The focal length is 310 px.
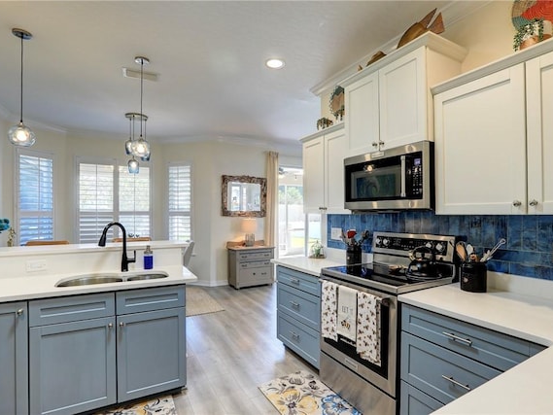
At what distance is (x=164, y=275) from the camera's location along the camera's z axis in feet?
8.25

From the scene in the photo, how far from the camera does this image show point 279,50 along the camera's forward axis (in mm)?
2669

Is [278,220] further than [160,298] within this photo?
Yes

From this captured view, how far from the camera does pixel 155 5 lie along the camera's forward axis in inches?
84.0

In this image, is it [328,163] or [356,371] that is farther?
[328,163]

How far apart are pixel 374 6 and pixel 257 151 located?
13.7 ft

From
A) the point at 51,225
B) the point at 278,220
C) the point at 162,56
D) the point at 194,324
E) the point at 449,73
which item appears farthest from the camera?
the point at 278,220

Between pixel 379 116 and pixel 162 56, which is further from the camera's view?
pixel 162 56

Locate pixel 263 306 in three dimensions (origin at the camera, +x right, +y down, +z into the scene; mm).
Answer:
(-176, 1435, 4501)

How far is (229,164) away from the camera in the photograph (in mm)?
5865

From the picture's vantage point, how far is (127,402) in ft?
7.43

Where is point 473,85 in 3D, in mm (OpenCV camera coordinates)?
(1127, -698, 1731)

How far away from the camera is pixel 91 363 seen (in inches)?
81.9

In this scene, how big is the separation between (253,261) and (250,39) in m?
3.85

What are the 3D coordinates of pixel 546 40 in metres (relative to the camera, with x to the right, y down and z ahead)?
(1.28, -0.79, 1.43)

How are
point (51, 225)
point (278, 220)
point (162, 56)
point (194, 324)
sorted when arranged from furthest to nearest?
1. point (278, 220)
2. point (51, 225)
3. point (194, 324)
4. point (162, 56)

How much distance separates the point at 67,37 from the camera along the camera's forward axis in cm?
255

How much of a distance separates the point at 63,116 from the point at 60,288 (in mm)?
3640

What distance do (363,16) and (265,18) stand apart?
0.70 m

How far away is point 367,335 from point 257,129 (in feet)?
13.5

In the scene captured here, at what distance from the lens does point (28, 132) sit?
8.37 feet

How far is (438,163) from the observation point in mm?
1929

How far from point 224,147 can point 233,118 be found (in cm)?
121
